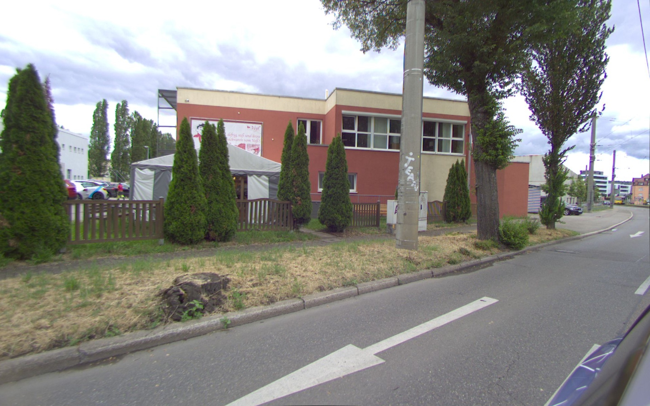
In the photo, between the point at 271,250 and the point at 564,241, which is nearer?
the point at 271,250

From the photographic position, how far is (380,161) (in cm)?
1926

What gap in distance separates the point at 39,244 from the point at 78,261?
0.74 metres

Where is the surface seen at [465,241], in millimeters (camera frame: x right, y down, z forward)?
(4240, 1185, 9846)

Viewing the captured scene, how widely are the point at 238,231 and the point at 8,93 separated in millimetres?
5768

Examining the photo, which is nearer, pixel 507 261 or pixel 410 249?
pixel 410 249

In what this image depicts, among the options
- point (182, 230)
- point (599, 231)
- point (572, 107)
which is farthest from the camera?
point (599, 231)

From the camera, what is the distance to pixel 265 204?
10.1 m

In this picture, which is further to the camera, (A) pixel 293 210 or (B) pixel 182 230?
(A) pixel 293 210

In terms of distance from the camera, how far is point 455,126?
2096cm

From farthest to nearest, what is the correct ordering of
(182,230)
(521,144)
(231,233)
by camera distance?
(521,144) → (231,233) → (182,230)

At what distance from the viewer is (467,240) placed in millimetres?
9981

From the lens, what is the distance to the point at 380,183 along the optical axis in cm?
1930

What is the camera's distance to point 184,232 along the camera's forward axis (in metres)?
8.10

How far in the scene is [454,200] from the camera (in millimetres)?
16664

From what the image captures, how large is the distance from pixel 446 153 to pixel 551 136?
590 cm

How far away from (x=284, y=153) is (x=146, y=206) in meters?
4.33

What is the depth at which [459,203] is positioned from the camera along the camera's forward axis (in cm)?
1672

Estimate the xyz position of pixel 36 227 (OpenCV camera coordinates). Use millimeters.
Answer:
(-5307, 516, 6269)

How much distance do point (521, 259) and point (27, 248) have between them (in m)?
11.1

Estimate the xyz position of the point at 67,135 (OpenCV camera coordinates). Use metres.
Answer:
(-44.28, -10.74, 58.76)

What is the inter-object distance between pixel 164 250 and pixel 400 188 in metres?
5.73

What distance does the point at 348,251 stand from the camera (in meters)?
7.53
